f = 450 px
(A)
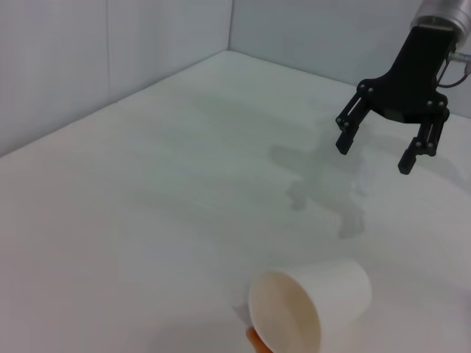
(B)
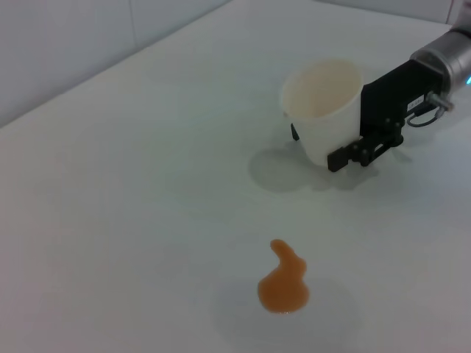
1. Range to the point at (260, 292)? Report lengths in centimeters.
34
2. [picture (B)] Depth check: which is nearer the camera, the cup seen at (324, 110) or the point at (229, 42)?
cup seen at (324, 110)
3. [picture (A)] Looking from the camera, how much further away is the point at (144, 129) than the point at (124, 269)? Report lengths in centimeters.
22
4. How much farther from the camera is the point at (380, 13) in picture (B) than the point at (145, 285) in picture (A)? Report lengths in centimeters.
47
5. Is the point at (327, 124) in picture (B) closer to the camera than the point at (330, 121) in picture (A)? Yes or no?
yes
